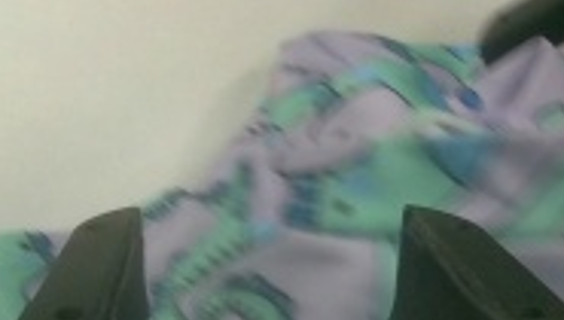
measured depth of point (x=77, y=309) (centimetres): 7
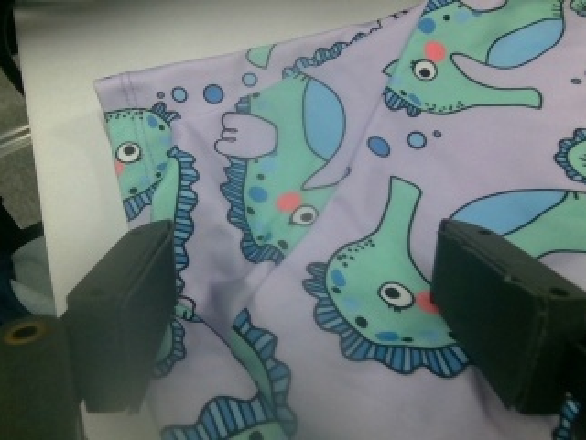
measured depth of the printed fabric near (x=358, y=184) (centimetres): 13
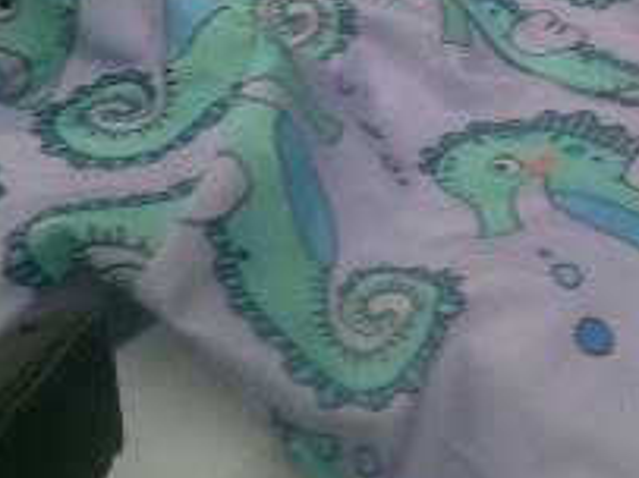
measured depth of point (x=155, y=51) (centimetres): 19
